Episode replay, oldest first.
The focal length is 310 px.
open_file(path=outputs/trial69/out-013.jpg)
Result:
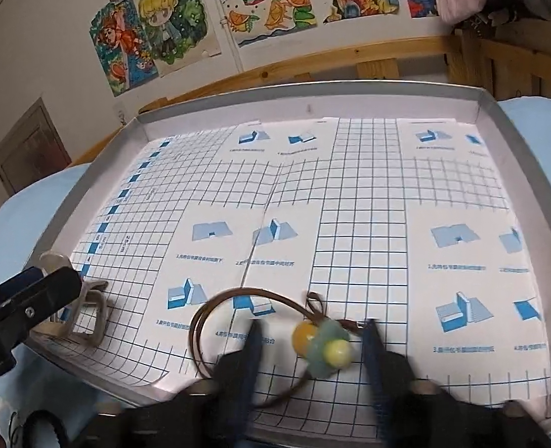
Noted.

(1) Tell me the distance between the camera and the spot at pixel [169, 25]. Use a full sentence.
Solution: The camera sees the spot at pixel [169, 25] at a depth of 87.7 cm.
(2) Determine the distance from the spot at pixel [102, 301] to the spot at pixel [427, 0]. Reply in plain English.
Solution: Straight-line distance, the spot at pixel [102, 301] to the spot at pixel [427, 0]: 102.8 cm.
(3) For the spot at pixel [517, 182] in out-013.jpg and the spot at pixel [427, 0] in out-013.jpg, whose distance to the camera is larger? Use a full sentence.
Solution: Comparing the spot at pixel [517, 182] in out-013.jpg with the spot at pixel [427, 0] in out-013.jpg, the object at greater depth is the spot at pixel [427, 0] in out-013.jpg.
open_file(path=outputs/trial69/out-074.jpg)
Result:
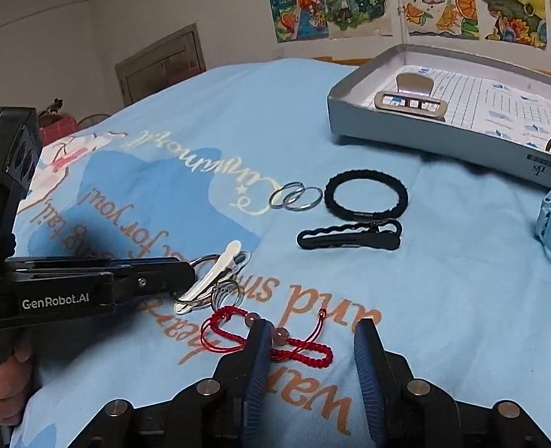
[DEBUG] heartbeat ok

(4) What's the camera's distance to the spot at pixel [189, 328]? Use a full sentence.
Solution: From the viewpoint of this photo, the spot at pixel [189, 328] is 14.2 cm away.
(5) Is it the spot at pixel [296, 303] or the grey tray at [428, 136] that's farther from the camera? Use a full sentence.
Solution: Of the spot at pixel [296, 303] and the grey tray at [428, 136], the one farther from the camera is the grey tray at [428, 136].
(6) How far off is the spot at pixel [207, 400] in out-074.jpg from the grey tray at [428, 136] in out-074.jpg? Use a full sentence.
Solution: The vector from the grey tray at [428, 136] in out-074.jpg to the spot at pixel [207, 400] in out-074.jpg has a length of 22.9 cm.
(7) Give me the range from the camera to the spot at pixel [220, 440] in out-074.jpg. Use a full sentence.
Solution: The estimated depth of the spot at pixel [220, 440] in out-074.jpg from the camera is 5.9 cm.
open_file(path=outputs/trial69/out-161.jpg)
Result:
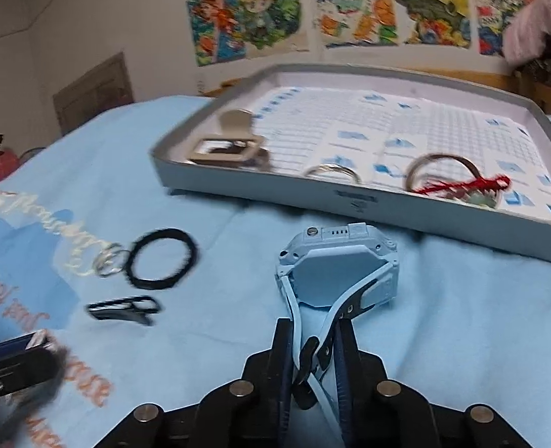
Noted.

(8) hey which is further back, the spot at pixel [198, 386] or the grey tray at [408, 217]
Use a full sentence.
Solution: Comparing the grey tray at [408, 217] and the spot at pixel [198, 386], the more distant object is the grey tray at [408, 217].
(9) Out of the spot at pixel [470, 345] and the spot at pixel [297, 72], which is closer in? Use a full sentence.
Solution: Of the spot at pixel [470, 345] and the spot at pixel [297, 72], the one in front from the camera's view is the spot at pixel [470, 345].
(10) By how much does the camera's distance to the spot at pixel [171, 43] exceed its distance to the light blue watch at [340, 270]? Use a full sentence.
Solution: The depth of the spot at pixel [171, 43] exceeds that of the light blue watch at [340, 270] by 107.3 cm.
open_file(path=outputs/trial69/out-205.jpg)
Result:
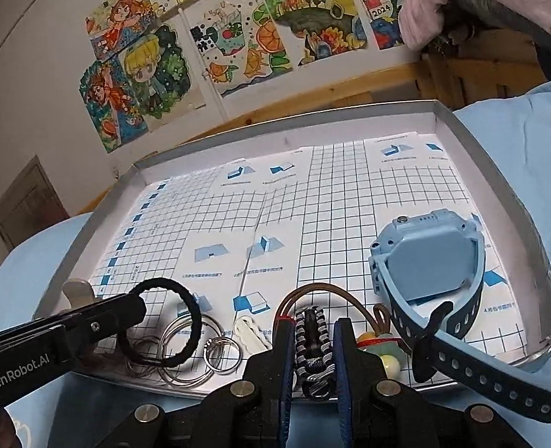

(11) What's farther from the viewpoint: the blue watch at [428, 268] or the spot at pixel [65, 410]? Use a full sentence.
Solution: Measured from the camera, the farther of the blue watch at [428, 268] and the spot at pixel [65, 410] is the spot at pixel [65, 410].
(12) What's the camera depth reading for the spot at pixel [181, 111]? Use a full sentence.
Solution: The camera sees the spot at pixel [181, 111] at a depth of 104.6 cm.
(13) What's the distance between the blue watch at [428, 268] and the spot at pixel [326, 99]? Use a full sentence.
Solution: From the blue watch at [428, 268] to the spot at pixel [326, 99] it is 89.1 cm.
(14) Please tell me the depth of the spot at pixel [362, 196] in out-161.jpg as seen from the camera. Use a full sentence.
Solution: Relative to the camera, the spot at pixel [362, 196] in out-161.jpg sits at a depth of 17.7 cm.
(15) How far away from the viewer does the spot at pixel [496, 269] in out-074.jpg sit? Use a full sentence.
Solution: Looking through the camera, the spot at pixel [496, 269] in out-074.jpg is about 12.7 cm away.
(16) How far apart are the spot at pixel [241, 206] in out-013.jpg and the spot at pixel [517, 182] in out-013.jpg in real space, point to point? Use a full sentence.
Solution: The real-world distance between the spot at pixel [241, 206] in out-013.jpg and the spot at pixel [517, 182] in out-013.jpg is approximately 18.3 cm.
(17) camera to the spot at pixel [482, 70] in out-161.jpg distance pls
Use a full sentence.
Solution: The spot at pixel [482, 70] in out-161.jpg lies at roughly 79.1 cm from the camera.
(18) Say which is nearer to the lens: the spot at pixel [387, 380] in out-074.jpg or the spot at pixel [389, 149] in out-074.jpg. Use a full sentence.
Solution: Between the spot at pixel [387, 380] in out-074.jpg and the spot at pixel [389, 149] in out-074.jpg, the one closer to the camera is the spot at pixel [387, 380] in out-074.jpg.
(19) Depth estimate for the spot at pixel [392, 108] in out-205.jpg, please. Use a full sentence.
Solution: Relative to the camera, the spot at pixel [392, 108] in out-205.jpg sits at a depth of 27.2 cm.
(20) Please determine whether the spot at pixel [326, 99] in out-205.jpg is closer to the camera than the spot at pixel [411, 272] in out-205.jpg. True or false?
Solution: False
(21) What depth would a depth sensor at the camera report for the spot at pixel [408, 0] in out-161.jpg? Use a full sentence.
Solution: The spot at pixel [408, 0] in out-161.jpg appears at a camera distance of 77.6 cm.
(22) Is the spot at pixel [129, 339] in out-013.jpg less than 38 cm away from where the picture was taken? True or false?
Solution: True
